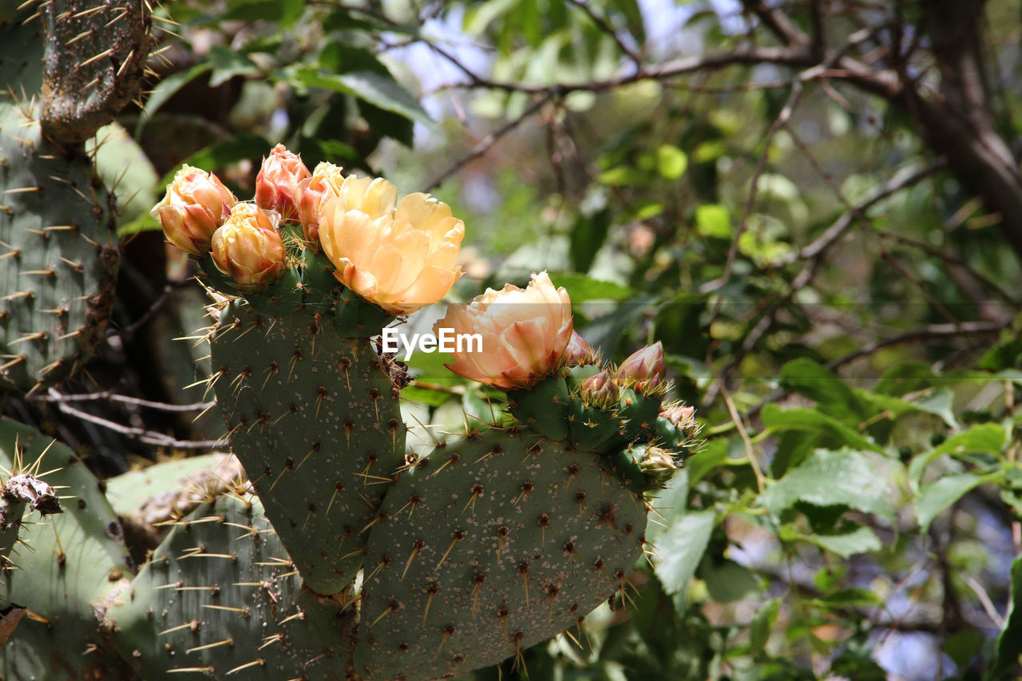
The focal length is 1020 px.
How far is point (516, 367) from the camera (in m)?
0.444
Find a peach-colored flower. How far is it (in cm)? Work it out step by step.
Position in the image: (390, 244)
Opposite edges: (323, 204), (453, 283)
Size in the image = sqrt((453 - 323)^2 + (283 - 204)^2) = 152 px
Actual size ≈ 6.3 cm
Depth = focal length * actual size / size in the image = 1020 * 6.3 / 152 = 42.3 cm
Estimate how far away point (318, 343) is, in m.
0.459
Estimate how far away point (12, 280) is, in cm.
57.5
